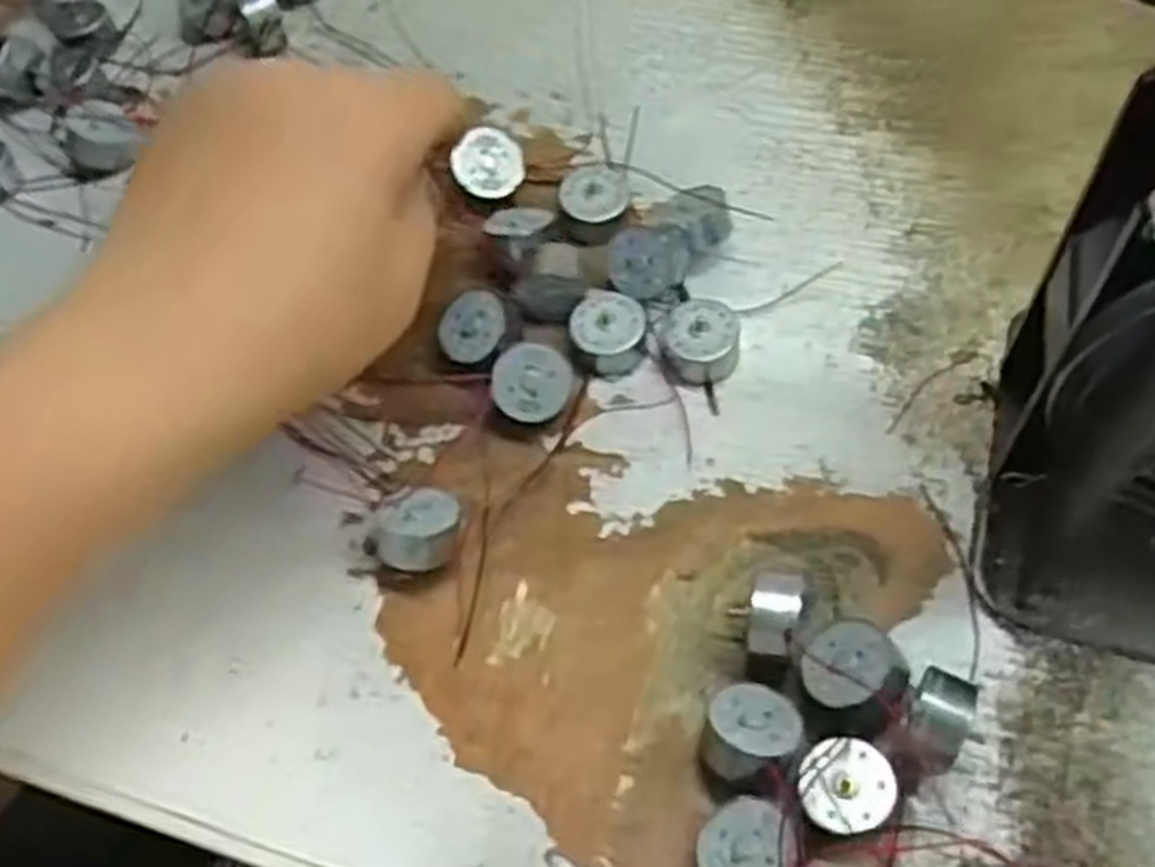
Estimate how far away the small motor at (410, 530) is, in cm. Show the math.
Endpoints: (372, 527), (460, 527)
Physical size ≈ 2.5 cm
Apparent size = 460 − 372 = 88 px
Focal length ≈ 1070 px
Distance from the camera = focal length × physical size / apparent size = 1070 × 2.5 / 88 = 30.4 cm
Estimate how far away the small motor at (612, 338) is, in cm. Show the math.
Endpoints: (606, 290), (606, 376)
Physical size ≈ 2.7 cm
Apparent size = 376 − 290 = 86 px
Distance from the camera = focal length × physical size / apparent size = 1070 × 2.7 / 86 = 33.6 cm
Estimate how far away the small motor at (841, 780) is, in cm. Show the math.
Endpoints: (796, 786), (898, 786)
Physical size ≈ 2.5 cm
Apparent size = 898 − 796 = 102 px
Distance from the camera = focal length × physical size / apparent size = 1070 × 2.5 / 102 = 26.2 cm
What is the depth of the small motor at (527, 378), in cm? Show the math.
Endpoints: (489, 383), (574, 383)
Physical size ≈ 2.6 cm
Apparent size = 574 − 489 = 85 px
Distance from the camera = focal length × physical size / apparent size = 1070 × 2.6 / 85 = 32.7 cm
